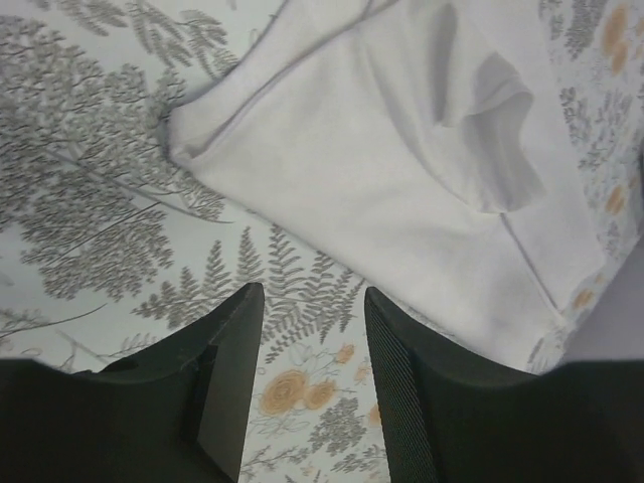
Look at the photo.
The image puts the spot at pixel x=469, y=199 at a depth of 32.1cm.
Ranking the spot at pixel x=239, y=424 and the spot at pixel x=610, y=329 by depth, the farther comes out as the spot at pixel x=610, y=329.
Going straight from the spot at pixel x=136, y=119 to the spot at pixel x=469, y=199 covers 25.7cm.
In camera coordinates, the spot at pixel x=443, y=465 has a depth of 6.4cm.
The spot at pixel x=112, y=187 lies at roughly 16.5cm from the camera.
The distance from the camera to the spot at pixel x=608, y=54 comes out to 36.4cm.
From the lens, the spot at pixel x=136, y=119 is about 15.9cm away.
